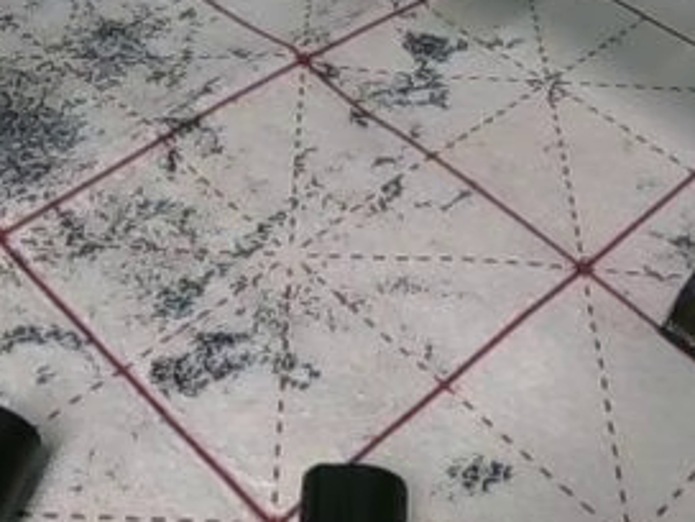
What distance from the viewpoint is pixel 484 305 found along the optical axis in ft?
0.771

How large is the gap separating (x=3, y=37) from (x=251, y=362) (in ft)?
0.448

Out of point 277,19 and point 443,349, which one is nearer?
point 443,349

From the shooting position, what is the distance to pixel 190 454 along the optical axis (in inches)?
8.05

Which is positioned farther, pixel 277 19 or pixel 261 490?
pixel 277 19

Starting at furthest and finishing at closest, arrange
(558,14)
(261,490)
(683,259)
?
(558,14)
(683,259)
(261,490)

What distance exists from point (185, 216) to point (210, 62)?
0.060m

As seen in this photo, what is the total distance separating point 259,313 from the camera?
229 mm

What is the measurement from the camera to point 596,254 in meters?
0.248

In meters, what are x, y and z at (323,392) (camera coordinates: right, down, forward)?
(-0.005, 0.028, 0.217)

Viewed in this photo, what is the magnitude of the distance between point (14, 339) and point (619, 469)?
133 millimetres

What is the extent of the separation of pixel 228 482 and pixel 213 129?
0.343 feet

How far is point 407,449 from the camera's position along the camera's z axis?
0.209 metres

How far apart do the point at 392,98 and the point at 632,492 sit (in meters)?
0.127

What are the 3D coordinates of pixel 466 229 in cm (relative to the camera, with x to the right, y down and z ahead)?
(2.9, -0.8, 25.1)

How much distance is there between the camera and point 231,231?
0.803ft

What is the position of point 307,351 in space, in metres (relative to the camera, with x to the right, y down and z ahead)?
(-0.009, 0.020, 0.223)

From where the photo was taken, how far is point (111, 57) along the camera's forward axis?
28.6 cm

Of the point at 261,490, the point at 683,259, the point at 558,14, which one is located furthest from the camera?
the point at 558,14

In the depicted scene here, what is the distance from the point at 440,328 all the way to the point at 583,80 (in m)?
0.103

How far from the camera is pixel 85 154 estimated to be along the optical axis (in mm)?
259

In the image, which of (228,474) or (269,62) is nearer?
(228,474)

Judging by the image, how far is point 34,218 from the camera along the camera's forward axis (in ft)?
0.798
